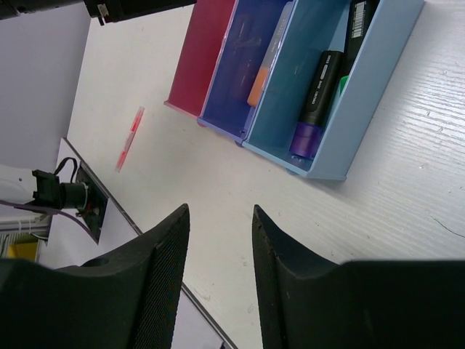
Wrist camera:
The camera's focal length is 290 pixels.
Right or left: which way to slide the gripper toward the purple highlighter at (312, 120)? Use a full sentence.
The purple highlighter at (312, 120) lies to the gripper's right.
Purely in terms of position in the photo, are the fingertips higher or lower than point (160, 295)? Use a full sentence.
The fingertips are higher in the photo.
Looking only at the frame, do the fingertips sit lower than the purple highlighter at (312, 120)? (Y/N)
Y.
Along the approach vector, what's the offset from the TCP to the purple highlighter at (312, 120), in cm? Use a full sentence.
Along the gripper's pointing direction, the purple highlighter at (312, 120) lies ahead of the fingertips by 14.2 cm.
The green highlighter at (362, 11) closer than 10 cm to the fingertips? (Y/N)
N
